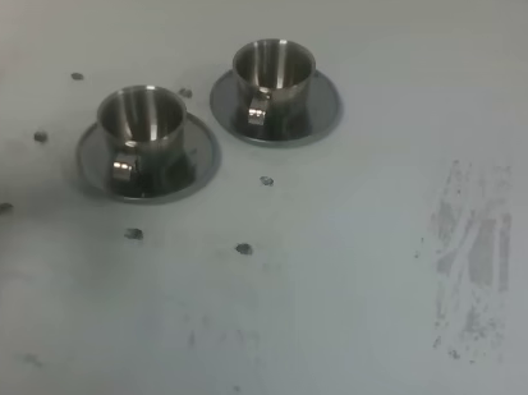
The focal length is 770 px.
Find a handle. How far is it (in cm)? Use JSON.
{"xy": [256, 115], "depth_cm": 53.2}
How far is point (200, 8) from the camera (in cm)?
65.3
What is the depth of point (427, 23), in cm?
63.9
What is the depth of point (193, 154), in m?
0.52
